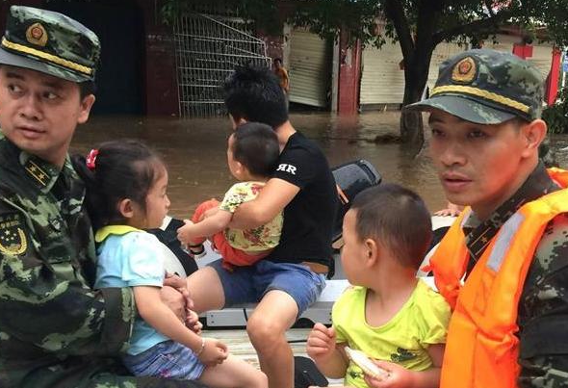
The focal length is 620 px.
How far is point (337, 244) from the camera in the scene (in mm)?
3934

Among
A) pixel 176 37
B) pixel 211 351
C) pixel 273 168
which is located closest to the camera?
pixel 211 351

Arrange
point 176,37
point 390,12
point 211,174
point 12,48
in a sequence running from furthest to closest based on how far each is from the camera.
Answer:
point 176,37 > point 390,12 > point 211,174 > point 12,48

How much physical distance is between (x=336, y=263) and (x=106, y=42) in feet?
41.6

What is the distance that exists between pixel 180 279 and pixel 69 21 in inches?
35.6

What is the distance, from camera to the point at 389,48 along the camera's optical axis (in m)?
21.2

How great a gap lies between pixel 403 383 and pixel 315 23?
1058cm

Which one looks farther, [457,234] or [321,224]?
[321,224]

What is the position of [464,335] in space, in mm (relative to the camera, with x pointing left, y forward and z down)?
(-453, 1555, 355)

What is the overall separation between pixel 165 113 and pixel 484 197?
14532 millimetres

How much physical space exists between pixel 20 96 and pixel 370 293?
1.23 meters

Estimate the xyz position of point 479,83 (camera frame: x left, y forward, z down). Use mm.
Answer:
(-485, 1526, -274)

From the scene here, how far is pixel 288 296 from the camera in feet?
8.70

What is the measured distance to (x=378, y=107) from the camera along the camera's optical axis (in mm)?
21245

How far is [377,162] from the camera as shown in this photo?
11056 millimetres

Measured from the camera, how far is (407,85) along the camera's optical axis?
1245cm

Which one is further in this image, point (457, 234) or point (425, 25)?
point (425, 25)

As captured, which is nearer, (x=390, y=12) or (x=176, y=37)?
(x=390, y=12)

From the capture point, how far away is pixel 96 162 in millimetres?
2005

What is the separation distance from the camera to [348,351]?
74.7 inches

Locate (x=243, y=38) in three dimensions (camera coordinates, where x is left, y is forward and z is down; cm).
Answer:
(103, 1568, -394)

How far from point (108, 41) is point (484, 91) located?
14799 millimetres

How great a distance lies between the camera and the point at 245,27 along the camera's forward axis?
50.8ft
